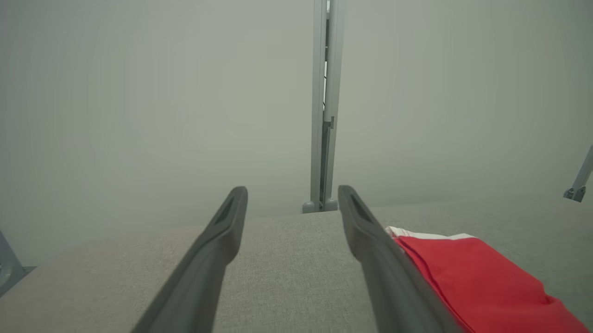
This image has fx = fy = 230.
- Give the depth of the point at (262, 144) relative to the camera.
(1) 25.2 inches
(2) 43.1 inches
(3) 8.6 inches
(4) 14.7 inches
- (1)
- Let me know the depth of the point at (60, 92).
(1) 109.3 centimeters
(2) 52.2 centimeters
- (2)
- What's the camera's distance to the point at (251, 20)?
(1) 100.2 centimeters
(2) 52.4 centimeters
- (2)
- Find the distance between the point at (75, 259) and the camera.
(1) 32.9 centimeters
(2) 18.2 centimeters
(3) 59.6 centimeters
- (1)
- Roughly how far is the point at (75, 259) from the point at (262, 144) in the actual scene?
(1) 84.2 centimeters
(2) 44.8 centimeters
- (2)
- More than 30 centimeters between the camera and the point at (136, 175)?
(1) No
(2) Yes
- (2)
